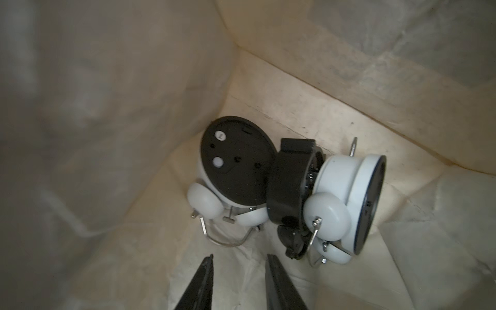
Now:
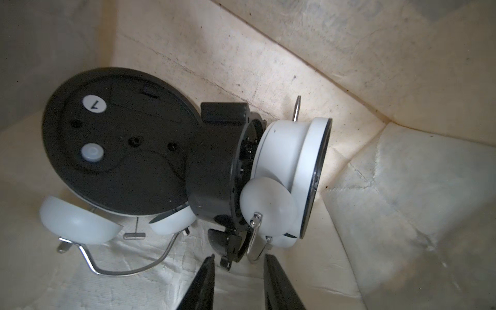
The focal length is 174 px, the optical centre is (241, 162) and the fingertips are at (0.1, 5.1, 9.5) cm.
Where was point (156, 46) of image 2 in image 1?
[249, 102]
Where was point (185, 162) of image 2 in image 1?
[266, 175]
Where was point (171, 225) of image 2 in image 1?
[252, 217]
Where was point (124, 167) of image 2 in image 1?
[231, 173]
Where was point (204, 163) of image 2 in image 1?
[281, 177]
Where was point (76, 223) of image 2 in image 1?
[205, 200]
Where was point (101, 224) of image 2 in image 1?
[217, 205]
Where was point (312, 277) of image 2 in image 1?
[367, 294]
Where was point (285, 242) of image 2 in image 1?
[340, 257]
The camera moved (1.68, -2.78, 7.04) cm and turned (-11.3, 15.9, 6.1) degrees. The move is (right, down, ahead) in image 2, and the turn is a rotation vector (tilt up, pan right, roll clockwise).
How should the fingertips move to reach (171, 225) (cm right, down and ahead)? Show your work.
In image 1: (252, 217)
Lens distortion: small
Corrected for the turn = (252, 217) rotated by (11.3, -15.9, -6.1) degrees = (208, 183)
Disparity in y = 183 - 225 = -42 px
Pixels from centre = 183 - 162 = 21 px
Depth = (focal length × move down - pixels from centre × move ahead) / disparity = (174 × (-2.78) - 21 × 7.04) / (-42) = (-483.72 - 147.84) / (-42) = -631.56 / (-42) = 15.0 cm
Right of the camera ≈ -6.0 cm
Down from the camera ≈ 5.0 cm
From the fingertips = (right, down, depth) - fingertips = (-6.0, 5.0, 15.0) - (0.1, 5.1, 9.5) = (-6.1, -0.1, 5.5) cm
Would closing now pinch that exact spot? no
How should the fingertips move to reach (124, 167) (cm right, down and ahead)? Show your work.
In image 1: (231, 173)
Lens distortion: small
Corrected for the turn = (231, 173) rotated by (11.3, -15.9, -6.1) degrees = (180, 142)
Disparity in x = 180 - 124 = 56 px
Pixels from centre = 180 - 241 = -61 px
Depth = (focal length × move right - pixels from centre × move ahead) / disparity = (174 × 1.68 - (-61) × 7.04) / 56 = (292.32 - (-429.44)) / 56 = 721.76 / 56 = 12.9 cm
Right of the camera = (x - centre x) × depth / focal length = (124 - 241) × 12.9 / 174 = -8.7 cm
Down from the camera = (y - centre y) × depth / focal length = (167 - 162) × 12.9 / 174 = 0.4 cm
From the fingertips = (right, down, depth) - fingertips = (-8.7, 0.4, 12.9) - (0.1, 5.1, 9.5) = (-8.8, -4.7, 3.4) cm
Would closing now pinch that exact spot? no
